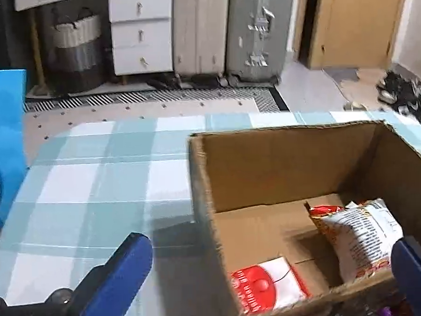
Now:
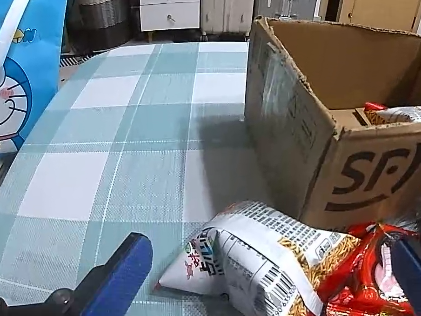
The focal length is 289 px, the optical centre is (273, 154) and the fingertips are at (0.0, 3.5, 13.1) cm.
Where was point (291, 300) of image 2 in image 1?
out of view
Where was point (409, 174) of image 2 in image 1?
out of view
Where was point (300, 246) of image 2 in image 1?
out of view
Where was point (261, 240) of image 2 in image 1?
out of view
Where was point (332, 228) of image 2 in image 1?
out of view
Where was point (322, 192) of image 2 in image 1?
out of view
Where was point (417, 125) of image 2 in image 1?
[328, 297]
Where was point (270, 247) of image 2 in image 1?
out of view
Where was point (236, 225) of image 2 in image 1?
out of view
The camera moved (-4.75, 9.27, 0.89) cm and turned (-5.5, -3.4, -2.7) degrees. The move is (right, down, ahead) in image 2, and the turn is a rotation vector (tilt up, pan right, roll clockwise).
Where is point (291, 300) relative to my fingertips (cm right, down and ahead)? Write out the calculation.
Match in image 1: out of view, so can't triangulate
Depth ≈ 14.2 cm
Right of the camera ≈ 1.0 cm
Down from the camera ≈ 7.9 cm
From the fingertips = (right, down, depth) − fingertips = (1.0, 7.9, 14.2) − (0.0, 3.5, 13.1) = (1.0, 4.4, 1.1) cm
Between the fingers? no
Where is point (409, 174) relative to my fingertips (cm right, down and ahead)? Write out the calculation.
Match in image 1: out of view, so can't triangulate
Depth ≈ 19.5 cm
Right of the camera ≈ 10.1 cm
Down from the camera ≈ 1.5 cm
From the fingertips = (right, down, depth) − fingertips = (10.1, 1.5, 19.5) − (0.0, 3.5, 13.1) = (10.1, -2.0, 6.4) cm
Between the fingers? no
